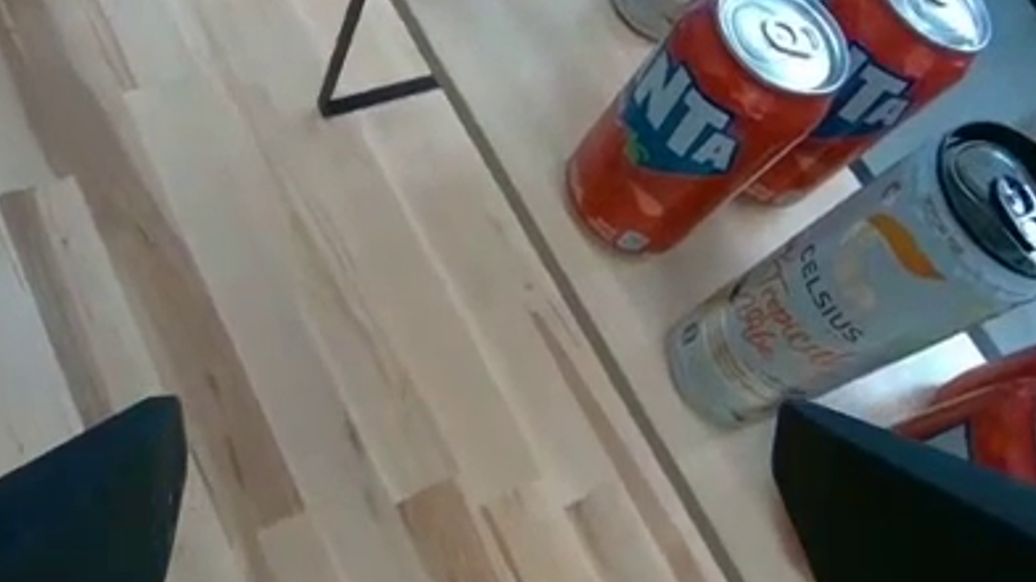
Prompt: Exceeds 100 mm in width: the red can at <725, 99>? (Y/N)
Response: N

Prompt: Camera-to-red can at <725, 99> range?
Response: 305 mm

